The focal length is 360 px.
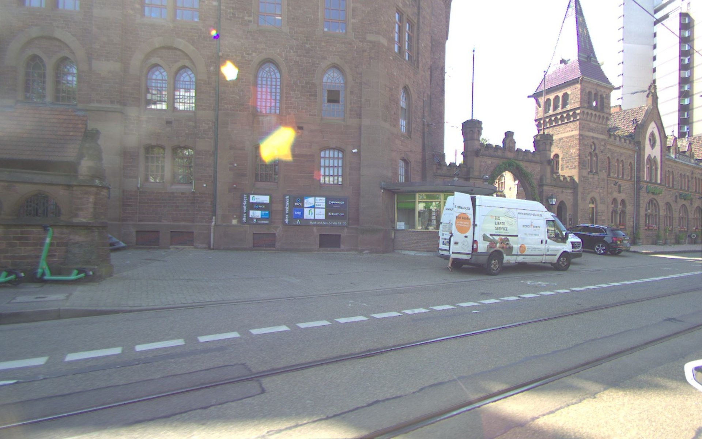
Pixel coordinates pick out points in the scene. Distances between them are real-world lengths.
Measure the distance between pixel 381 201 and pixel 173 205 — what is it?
9.45m

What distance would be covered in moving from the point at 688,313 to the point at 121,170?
19.1 metres

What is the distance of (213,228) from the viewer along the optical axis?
16.1m

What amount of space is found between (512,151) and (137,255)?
22.5m

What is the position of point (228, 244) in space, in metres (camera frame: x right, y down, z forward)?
(-5.62, 0.97, 16.14)

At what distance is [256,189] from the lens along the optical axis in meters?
16.4

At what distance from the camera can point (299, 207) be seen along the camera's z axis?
1657 cm

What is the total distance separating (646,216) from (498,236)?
29795mm

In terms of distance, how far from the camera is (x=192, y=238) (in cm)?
1613

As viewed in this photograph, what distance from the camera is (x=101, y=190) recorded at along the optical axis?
323 inches

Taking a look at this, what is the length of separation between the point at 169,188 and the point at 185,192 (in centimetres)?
72

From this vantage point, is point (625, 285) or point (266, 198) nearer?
point (625, 285)

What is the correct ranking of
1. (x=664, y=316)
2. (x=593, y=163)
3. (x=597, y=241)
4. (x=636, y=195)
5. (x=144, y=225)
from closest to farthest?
(x=664, y=316), (x=144, y=225), (x=597, y=241), (x=593, y=163), (x=636, y=195)

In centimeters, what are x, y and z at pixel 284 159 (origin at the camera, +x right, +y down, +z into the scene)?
(-318, -277, 1651)

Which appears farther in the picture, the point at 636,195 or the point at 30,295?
the point at 636,195

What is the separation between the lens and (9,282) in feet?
23.4

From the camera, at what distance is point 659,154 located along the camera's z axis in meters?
33.2

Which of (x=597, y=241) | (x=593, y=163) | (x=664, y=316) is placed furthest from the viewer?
(x=593, y=163)

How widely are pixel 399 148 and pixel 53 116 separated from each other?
15.4 meters

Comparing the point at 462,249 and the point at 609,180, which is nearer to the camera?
the point at 462,249

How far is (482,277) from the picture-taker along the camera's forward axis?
10.8m

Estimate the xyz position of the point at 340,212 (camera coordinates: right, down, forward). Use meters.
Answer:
(-0.63, -0.44, 16.79)

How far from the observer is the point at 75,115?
1537cm
